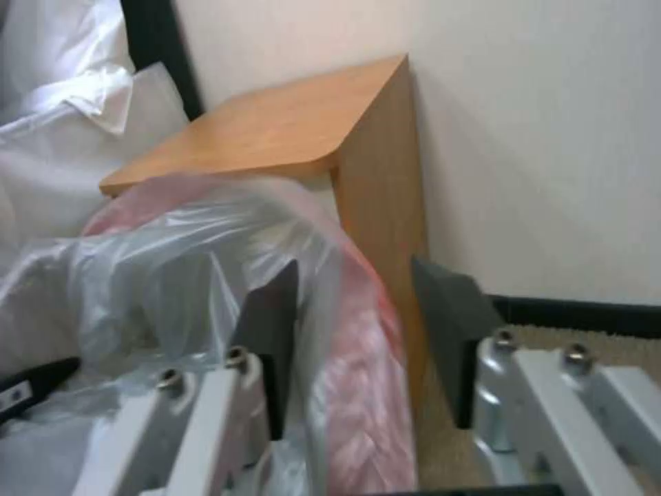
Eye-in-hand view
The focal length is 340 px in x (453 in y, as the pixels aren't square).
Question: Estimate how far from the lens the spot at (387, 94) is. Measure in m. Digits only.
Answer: 0.462

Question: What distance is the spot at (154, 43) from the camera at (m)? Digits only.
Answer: 0.678

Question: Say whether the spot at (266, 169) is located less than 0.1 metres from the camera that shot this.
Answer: no

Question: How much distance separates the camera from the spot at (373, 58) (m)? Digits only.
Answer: 0.588

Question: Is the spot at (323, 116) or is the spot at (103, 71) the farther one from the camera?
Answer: spot at (103, 71)

